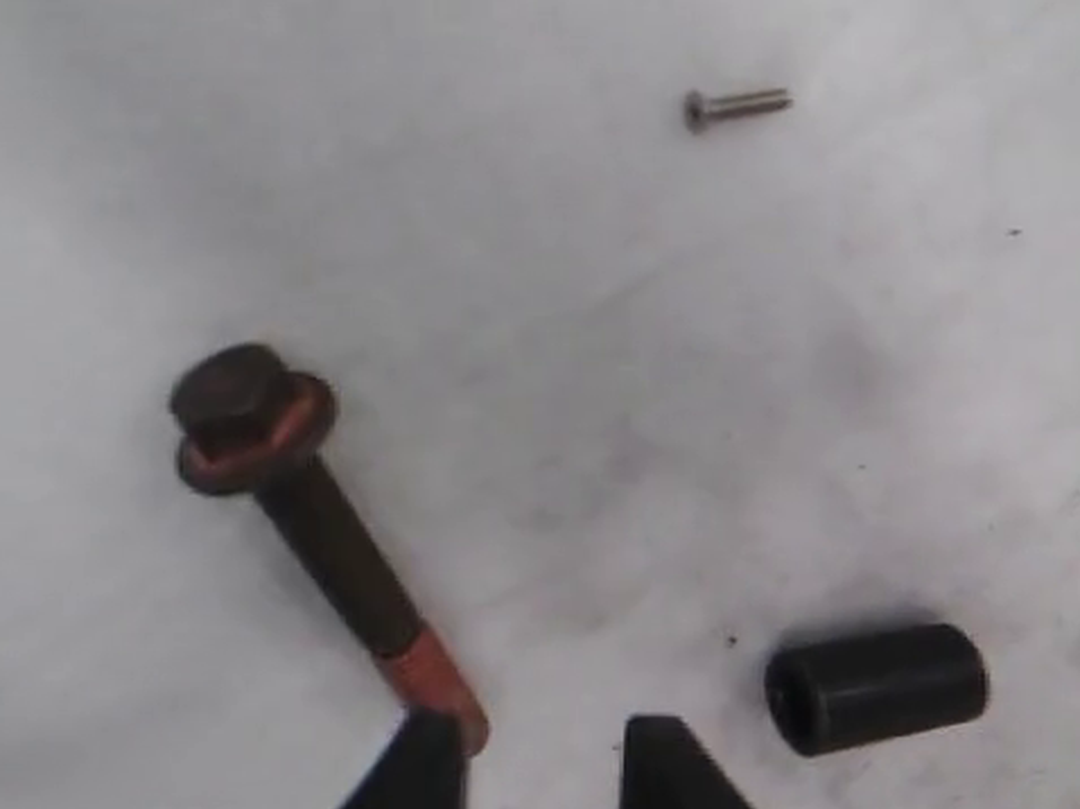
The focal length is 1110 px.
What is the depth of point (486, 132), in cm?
13.9
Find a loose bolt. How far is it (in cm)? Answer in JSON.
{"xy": [319, 545], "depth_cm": 14.3}
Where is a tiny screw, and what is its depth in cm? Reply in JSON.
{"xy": [737, 107], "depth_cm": 14.6}
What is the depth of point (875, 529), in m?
0.189
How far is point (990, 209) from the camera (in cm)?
16.7
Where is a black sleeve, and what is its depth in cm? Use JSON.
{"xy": [877, 685], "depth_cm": 18.5}
